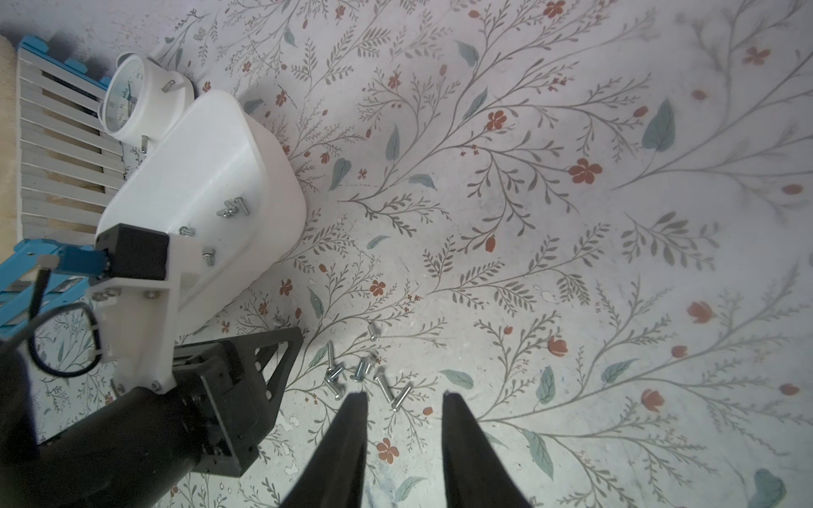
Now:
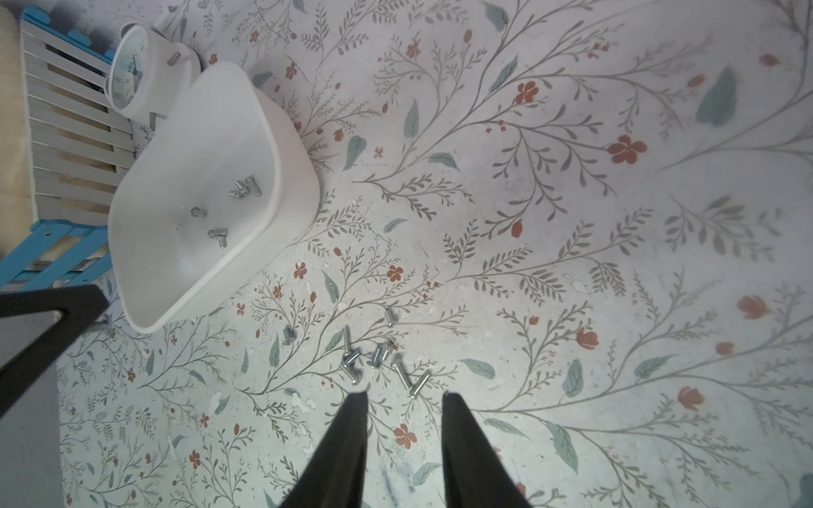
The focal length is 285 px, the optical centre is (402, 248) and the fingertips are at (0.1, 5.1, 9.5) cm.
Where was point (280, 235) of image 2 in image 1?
[267, 252]
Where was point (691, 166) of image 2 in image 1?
[641, 185]
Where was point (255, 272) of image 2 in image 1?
[242, 290]
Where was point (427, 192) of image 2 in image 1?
[408, 210]
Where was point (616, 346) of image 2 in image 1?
[584, 353]
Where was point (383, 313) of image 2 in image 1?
[367, 327]
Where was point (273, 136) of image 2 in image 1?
[261, 157]
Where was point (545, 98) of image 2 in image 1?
[512, 125]
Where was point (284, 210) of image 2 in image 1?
[271, 227]
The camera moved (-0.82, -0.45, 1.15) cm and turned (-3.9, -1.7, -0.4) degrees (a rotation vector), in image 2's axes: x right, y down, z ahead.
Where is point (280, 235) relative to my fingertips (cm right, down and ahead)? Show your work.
Match in image 1: (267, 252)
Lens distortion: small
Without the rotation = (267, 252) rotated by (3.9, 1.7, 0.4) degrees = (277, 232)
Disparity in x = 277 - 280 = -3 px, too small to triangulate
Depth: about 25.4 cm
Right of the camera = (x - centre x) * depth / focal length = (280 - 402) * 25.4 / 285 = -10.9 cm
Down from the camera = (y - centre y) * depth / focal length = (235 - 248) * 25.4 / 285 = -1.2 cm
From the fingertips = (right, down, depth) - fingertips = (-10.9, -1.2, 25.4) - (0.1, 5.1, 9.5) = (-11.0, -6.3, 15.9) cm
Is that point where the fingertips would close? no
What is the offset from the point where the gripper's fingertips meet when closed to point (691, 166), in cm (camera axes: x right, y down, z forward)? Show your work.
Match in image 1: (641, 185)
Lens distortion: small
Without the rotation = (641, 185) rotated by (3.9, 1.7, 0.4) degrees = (661, 164)
Disparity in x = 661 - 691 = -30 px
Pixels from centre = 661 - 402 = 259 px
Depth = (focal length * move right - pixels from centre * move ahead) / disparity = (285 * (-0.82) - 259 * 1.15) / (-30) = (-233.7 - 297.85) / (-30) = -531.55 / (-30) = 17.7 cm
Right of the camera: about 18.0 cm
Down from the camera: about -4.8 cm
From the fingertips = (right, down, depth) - fingertips = (18.0, -4.8, 17.7) - (0.1, 5.1, 9.5) = (17.9, -9.9, 8.2) cm
Is that point where the fingertips would close? no
